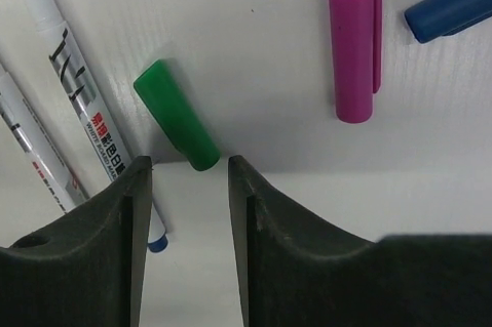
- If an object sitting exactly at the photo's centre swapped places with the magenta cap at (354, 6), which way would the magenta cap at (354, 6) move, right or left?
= left
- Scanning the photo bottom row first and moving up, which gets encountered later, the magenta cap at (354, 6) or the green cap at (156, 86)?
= the magenta cap
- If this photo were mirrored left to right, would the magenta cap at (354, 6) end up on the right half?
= no
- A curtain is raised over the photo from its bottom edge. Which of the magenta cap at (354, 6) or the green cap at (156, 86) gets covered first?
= the green cap
